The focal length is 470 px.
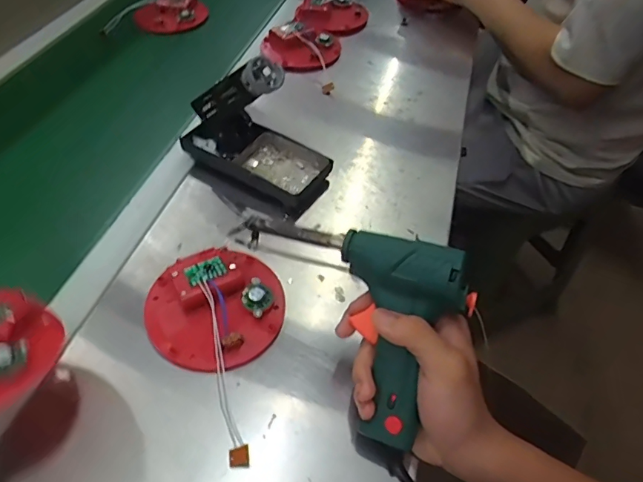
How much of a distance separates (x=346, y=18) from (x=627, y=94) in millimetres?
442

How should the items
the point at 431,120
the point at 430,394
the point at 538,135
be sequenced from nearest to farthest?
the point at 430,394
the point at 538,135
the point at 431,120

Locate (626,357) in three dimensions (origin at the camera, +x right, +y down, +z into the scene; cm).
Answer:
(78.0, 30.0, 126.3)

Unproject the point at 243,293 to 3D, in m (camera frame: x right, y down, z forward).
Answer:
(-0.071, 0.047, 0.417)

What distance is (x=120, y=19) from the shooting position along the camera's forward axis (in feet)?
2.501

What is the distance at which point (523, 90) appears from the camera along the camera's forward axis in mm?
806

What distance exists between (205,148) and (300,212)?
0.149 metres

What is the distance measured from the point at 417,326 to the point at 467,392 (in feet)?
0.174

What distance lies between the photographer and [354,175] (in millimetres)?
545

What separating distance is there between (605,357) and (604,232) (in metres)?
0.362

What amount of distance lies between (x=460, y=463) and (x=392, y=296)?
12.3cm

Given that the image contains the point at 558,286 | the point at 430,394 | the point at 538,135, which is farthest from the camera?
the point at 558,286

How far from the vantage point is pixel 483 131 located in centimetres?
88.4

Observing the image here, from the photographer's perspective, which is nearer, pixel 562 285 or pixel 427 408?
pixel 427 408

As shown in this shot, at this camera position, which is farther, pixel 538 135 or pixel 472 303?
pixel 538 135

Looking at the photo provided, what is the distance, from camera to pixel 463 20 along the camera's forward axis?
0.846m

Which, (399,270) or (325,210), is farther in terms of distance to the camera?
(325,210)

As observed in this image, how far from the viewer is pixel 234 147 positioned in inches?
21.50

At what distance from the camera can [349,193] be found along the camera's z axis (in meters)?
0.529

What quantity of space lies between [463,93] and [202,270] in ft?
2.085

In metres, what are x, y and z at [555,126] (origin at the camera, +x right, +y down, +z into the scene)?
(0.375, -0.185, 0.785)

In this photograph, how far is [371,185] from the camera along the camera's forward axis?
0.537 m

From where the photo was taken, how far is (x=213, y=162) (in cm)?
53.5
